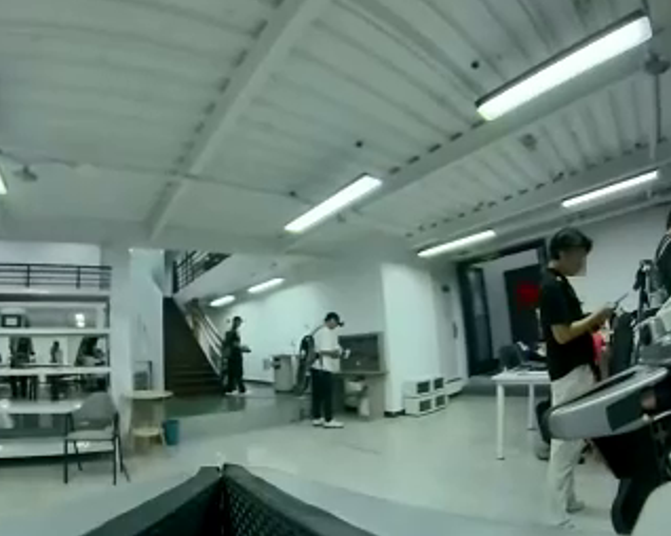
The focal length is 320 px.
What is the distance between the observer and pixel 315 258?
5.82 m

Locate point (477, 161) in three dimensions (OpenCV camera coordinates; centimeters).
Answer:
(154.1, -112.0, 350.7)

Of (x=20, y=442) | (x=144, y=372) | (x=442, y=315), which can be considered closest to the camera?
(x=20, y=442)

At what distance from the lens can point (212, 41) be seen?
1600 mm

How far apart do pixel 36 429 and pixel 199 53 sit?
385.9 centimetres

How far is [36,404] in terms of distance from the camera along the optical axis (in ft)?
6.89

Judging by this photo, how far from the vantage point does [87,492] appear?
1562 mm

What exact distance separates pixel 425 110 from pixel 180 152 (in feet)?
6.74

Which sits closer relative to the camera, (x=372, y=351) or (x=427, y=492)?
(x=427, y=492)

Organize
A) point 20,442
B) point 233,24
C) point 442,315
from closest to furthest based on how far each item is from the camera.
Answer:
point 233,24
point 20,442
point 442,315

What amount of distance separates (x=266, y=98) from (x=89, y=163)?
4.808ft

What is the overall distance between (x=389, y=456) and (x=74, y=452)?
3.14 meters

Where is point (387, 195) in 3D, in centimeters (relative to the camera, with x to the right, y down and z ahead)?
(56.7, -77.8, 361.6)

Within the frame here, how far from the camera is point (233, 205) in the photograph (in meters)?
3.66

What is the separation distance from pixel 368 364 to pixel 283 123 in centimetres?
368.1

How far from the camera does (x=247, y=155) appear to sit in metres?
2.77

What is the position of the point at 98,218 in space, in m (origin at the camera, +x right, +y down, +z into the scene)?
(-2.780, -0.704, 3.130)

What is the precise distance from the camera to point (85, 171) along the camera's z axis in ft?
6.49

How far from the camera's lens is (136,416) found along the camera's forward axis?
275.0 centimetres

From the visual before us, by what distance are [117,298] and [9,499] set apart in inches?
95.70

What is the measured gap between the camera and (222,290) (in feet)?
18.09

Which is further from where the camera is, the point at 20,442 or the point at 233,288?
the point at 233,288

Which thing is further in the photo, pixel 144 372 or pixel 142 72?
pixel 144 372
